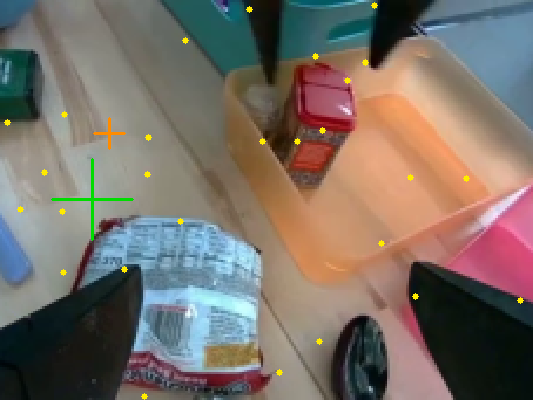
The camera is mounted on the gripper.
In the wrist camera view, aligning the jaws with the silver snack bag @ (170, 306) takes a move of 58 millimetres left and 80 millimetres down.
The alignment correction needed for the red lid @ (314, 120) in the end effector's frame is 38 millimetres right and 18 millimetres up.
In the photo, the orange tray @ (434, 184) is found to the right of the gripper.
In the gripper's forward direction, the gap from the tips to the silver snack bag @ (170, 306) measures 113 millimetres.
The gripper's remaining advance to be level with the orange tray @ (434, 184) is 290 millimetres.
